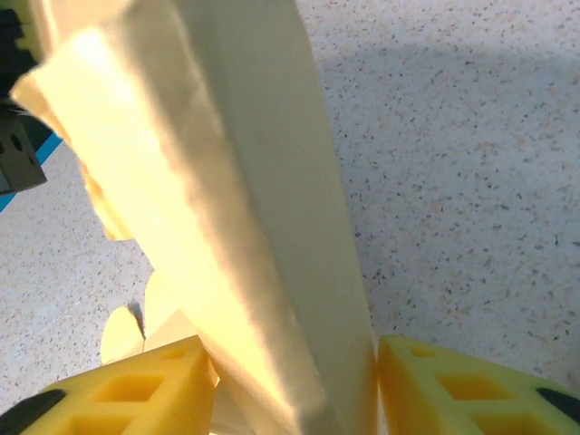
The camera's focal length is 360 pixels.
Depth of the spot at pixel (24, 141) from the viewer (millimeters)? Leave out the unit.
135
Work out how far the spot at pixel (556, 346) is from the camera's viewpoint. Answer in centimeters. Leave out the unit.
14.2
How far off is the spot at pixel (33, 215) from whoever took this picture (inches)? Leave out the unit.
17.5
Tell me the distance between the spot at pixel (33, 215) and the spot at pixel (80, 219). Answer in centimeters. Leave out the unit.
11.9
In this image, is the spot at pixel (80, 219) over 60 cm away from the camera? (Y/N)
N
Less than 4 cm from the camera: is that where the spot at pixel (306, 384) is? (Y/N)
N
